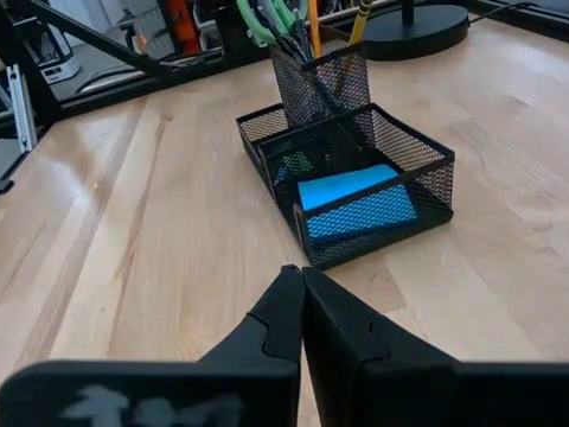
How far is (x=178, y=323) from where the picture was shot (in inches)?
9.90

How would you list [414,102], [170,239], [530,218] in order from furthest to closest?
[414,102] > [170,239] > [530,218]

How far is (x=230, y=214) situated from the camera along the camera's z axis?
0.34 metres

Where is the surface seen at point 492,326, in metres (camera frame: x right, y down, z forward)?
(0.110, 0.060, 0.208)

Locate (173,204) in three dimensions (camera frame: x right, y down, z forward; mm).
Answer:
(-109, -9, 367)

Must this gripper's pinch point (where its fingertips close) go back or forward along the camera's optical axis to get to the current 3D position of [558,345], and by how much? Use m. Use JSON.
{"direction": "forward", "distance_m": 0.084}

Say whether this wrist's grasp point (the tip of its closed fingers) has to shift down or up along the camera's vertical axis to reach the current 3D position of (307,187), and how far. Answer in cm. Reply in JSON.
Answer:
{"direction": "up", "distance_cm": 4.0}

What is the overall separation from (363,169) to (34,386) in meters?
0.32

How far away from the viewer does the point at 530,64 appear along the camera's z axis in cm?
43.0

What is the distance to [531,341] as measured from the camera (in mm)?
198

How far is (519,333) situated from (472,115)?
0.791 ft

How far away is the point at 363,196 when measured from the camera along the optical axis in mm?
244

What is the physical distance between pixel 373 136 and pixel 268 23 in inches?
5.52

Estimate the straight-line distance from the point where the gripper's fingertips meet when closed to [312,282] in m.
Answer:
0.02

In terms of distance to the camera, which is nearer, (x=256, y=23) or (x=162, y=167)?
(x=256, y=23)

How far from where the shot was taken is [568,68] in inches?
15.87

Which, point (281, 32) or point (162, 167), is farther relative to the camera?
point (162, 167)

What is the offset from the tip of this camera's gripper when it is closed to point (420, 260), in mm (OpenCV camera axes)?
(84, 11, 143)

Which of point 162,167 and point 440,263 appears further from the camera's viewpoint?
point 162,167

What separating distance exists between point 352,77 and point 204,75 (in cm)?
42.9

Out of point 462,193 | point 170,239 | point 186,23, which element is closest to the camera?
point 462,193

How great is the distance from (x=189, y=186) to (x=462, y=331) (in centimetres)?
27.8

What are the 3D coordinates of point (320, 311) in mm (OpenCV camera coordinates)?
(7, 20, 80)

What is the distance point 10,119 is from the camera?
67.7cm

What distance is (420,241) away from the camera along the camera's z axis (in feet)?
0.87

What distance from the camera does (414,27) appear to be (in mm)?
531

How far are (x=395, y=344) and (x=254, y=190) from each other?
29.9cm
